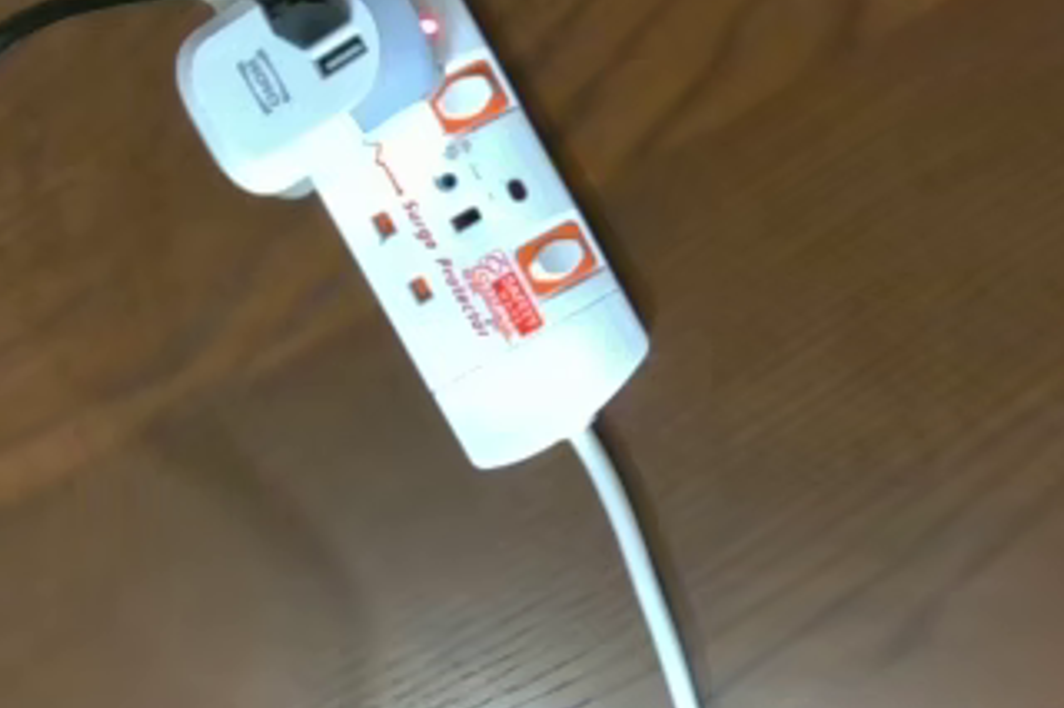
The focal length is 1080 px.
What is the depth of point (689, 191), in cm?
33.6
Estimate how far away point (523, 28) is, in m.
0.334
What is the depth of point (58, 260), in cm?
36.0
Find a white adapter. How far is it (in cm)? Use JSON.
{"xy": [377, 124], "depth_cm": 31.6}
